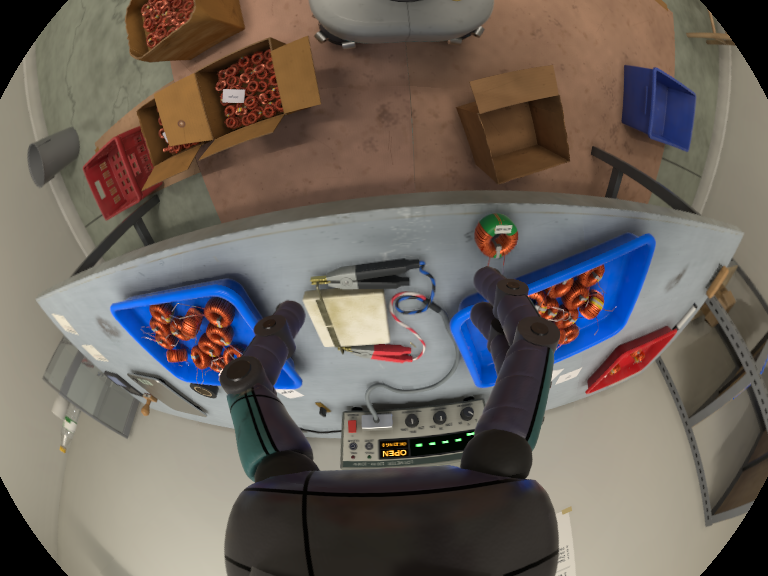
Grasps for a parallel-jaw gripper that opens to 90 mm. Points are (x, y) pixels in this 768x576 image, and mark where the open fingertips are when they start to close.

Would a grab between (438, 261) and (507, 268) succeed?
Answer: No

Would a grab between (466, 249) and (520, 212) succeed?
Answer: Yes

